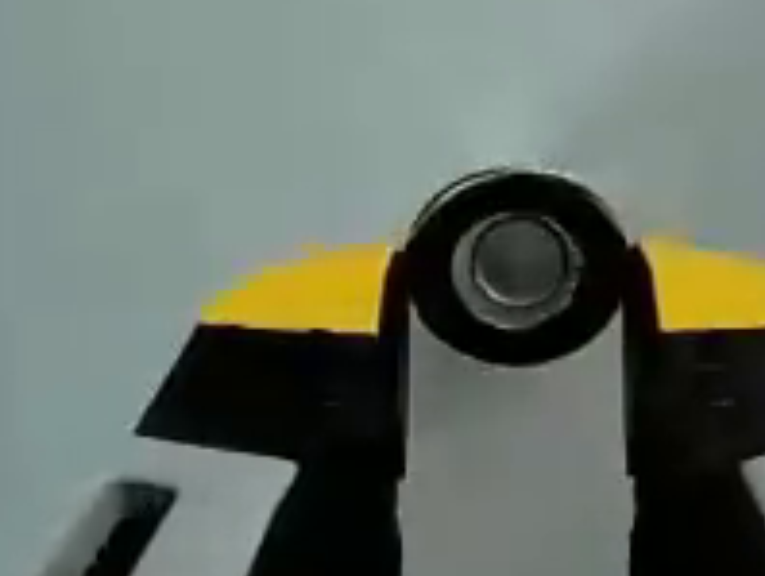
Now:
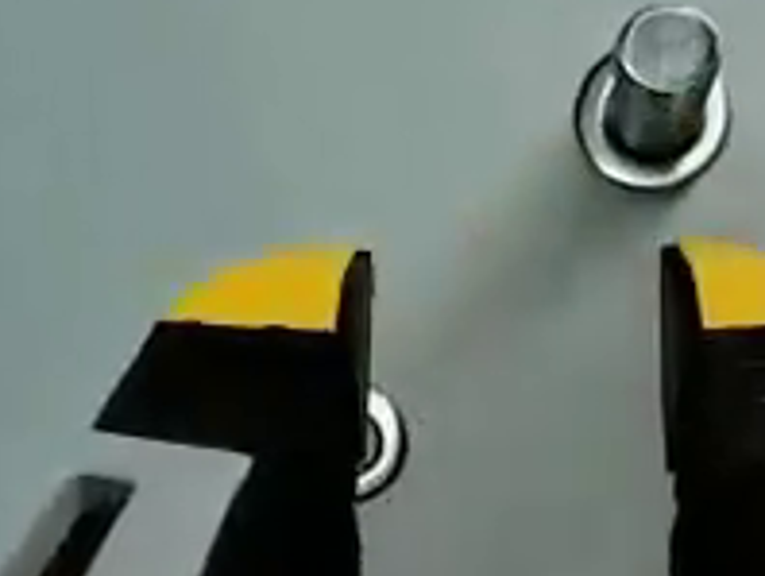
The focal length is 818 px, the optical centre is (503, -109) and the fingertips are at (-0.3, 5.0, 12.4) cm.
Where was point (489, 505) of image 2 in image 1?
[462, 529]
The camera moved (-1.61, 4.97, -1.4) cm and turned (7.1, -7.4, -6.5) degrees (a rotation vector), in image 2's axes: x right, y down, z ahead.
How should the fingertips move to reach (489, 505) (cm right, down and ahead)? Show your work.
Match in image 1: (462, 529)
Lens distortion: too large to triangulate
Depth ≈ 15.5 cm
Right of the camera ≈ -0.4 cm
Down from the camera ≈ 14.7 cm
Offset = (right, down, depth) − fingertips = (-0.4, 14.7, 15.5) − (-0.3, 5.0, 12.4) = (-0.1, 9.7, 3.1) cm
Between the fingers? no
